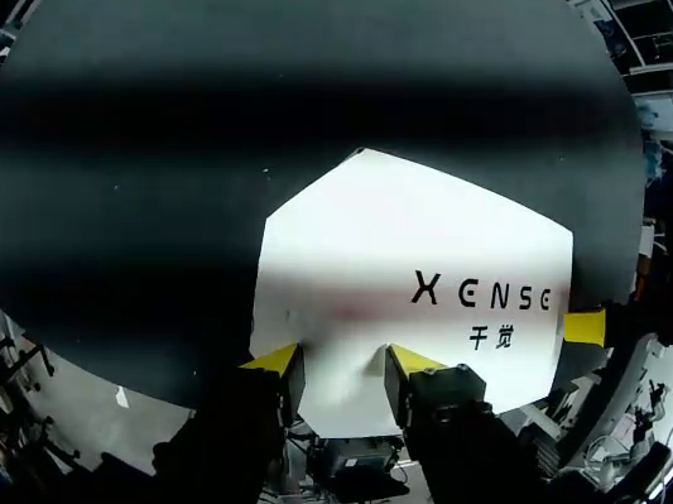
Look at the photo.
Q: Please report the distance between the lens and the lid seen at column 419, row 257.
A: The lid seen at column 419, row 257 sits about 0.125 metres away.
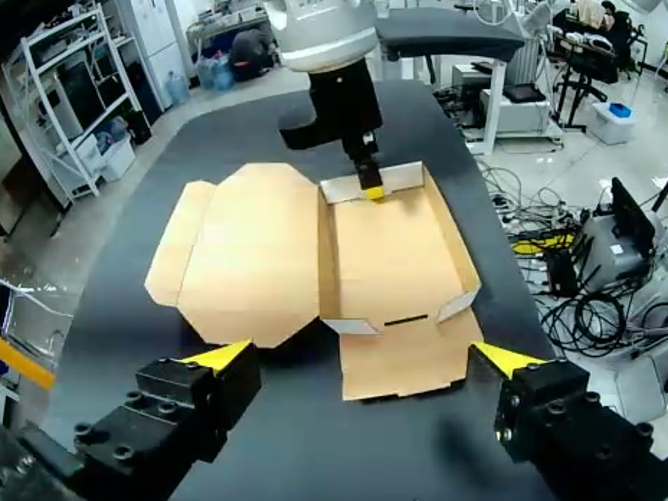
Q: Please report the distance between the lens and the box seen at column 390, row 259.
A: The box seen at column 390, row 259 sits about 0.342 metres away.
